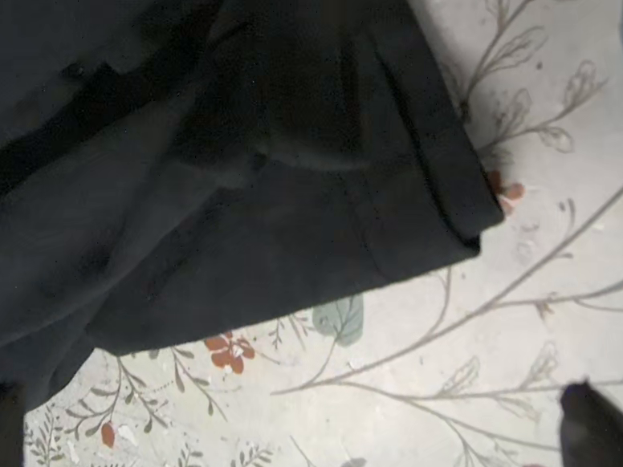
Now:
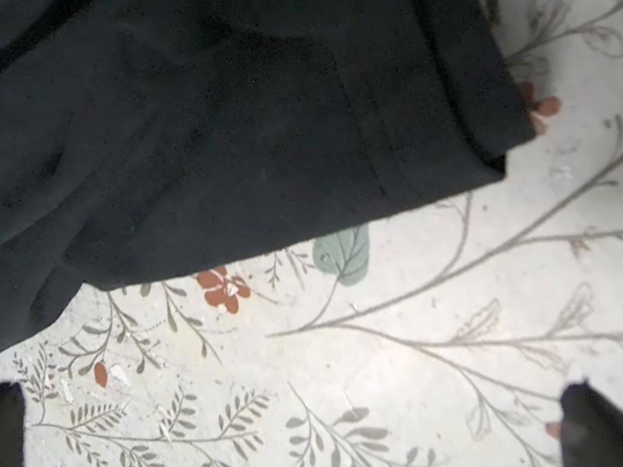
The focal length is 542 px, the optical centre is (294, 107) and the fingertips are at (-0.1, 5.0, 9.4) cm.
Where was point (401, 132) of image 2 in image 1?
[392, 217]
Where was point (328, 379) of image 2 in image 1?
[328, 432]
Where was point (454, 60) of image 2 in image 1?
[434, 157]
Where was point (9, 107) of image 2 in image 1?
[42, 213]
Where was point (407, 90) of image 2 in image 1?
[396, 181]
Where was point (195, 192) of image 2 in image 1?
[208, 267]
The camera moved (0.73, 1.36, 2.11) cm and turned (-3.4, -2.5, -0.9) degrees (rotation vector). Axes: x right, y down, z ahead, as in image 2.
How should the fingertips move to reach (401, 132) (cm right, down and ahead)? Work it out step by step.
In image 1: (392, 217)
Lens distortion: small, but non-square pixels can throw off triangulation
Depth by eye ≈ 12.6 cm
Right of the camera = (x - centre x) * depth / focal length = (401 - 294) * 12.6 / 542 = 2.5 cm
Down from the camera = (y - centre y) * depth / focal length = (132 - 107) * 12.6 / 542 = 0.6 cm
Offset = (right, down, depth) - fingertips = (2.5, 0.6, 12.6) - (-0.1, 5.0, 9.4) = (2.6, -4.4, 3.2) cm
Is that point where the fingertips would close? no
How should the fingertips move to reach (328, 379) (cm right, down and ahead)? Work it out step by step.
In image 1: (328, 432)
Lens distortion: small
Corrected for the turn = (328, 432) rotated by (3.4, 2.5, 0.9) degrees = (346, 391)
Parallax in x = 346 - 328 = 18 px
Pixels from centre = 346 - 294 = 52 px
Depth = (focal length * move right - pixels from centre * move ahead) / parallax = (542 * 0.73 - 52 * 2.11) / 18 = (395.66 - 109.72) / 18 = 285.94 / 18 = 15.9 cm
Right of the camera ≈ 1.0 cm
Down from the camera ≈ 7.5 cm
Offset = (right, down, depth) - fingertips = (1.0, 7.5, 15.9) - (-0.1, 5.0, 9.4) = (1.1, 2.5, 6.5) cm
Is that point where the fingertips would close? no
